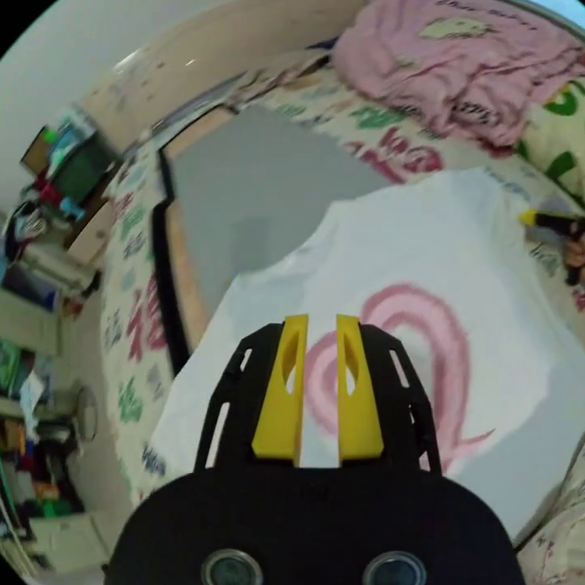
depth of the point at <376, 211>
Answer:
40.5 centimetres
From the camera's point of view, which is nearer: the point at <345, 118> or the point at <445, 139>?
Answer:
the point at <445, 139>
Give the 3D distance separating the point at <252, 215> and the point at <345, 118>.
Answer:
46.5 centimetres
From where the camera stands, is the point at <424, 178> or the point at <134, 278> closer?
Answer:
the point at <424, 178>
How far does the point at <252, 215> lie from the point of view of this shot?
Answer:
51.6 centimetres
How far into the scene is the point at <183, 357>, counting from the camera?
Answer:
41.8 centimetres
